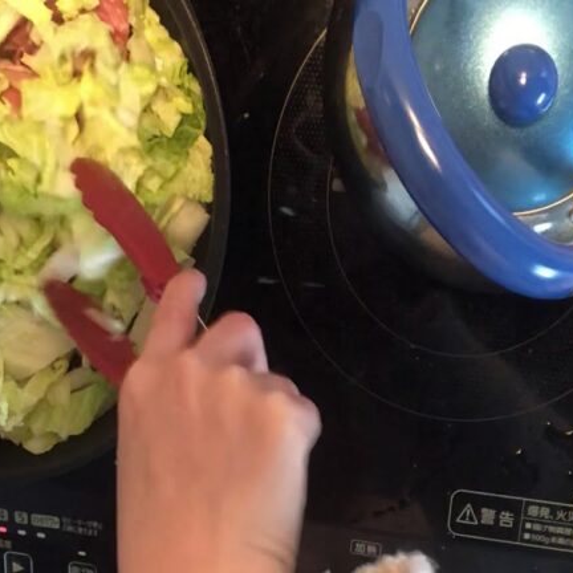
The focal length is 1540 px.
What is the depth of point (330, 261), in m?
0.765
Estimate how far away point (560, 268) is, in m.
0.634
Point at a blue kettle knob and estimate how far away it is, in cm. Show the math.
Pixel: (523, 85)
Edges: (512, 126), (535, 45)
Size in the image = sqrt((535 - 512)^2 + (126 - 45)^2) = 84 px
Physical size ≈ 3.6 cm
Distance from the camera = focal length * physical size / size in the image = 1540 * 3.6 / 84 = 66.0 cm
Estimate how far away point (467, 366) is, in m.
0.760
